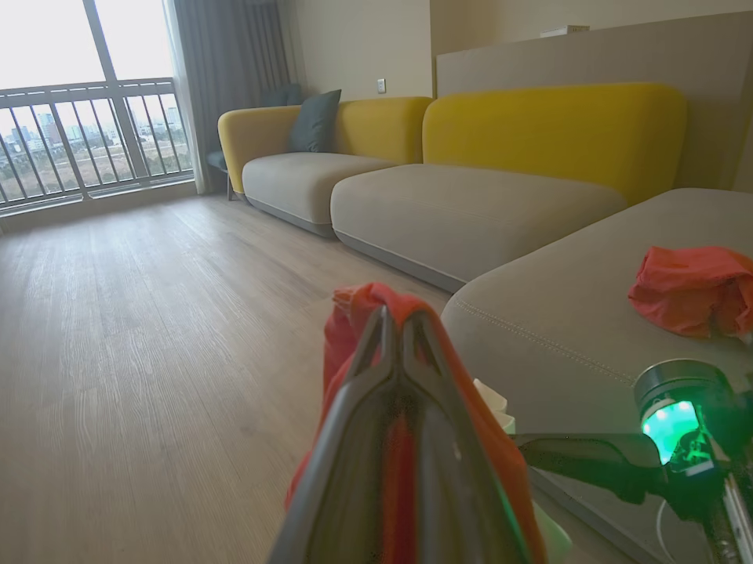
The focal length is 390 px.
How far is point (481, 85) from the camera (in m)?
2.031
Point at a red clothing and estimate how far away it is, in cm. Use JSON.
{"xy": [696, 283], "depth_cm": 44.4}
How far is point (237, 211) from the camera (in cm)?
269.7
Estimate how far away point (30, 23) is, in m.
2.492
